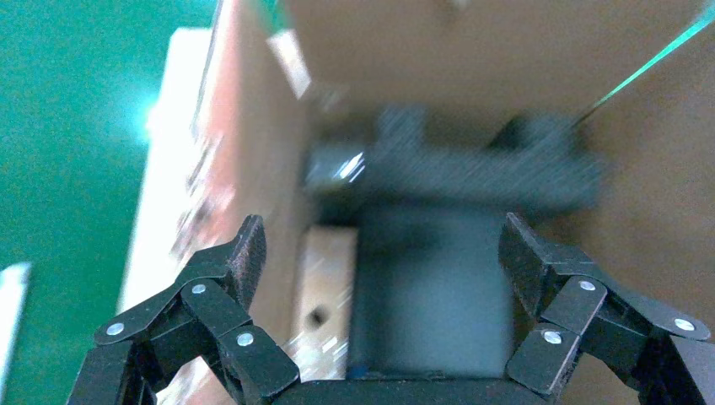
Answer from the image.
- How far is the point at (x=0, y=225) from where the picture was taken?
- 38.7 cm.
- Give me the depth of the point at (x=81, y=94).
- 42.9 cm.
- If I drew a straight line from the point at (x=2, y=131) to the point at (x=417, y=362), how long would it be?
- 51.4 cm.
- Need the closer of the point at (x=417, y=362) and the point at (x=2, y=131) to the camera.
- The point at (x=417, y=362).
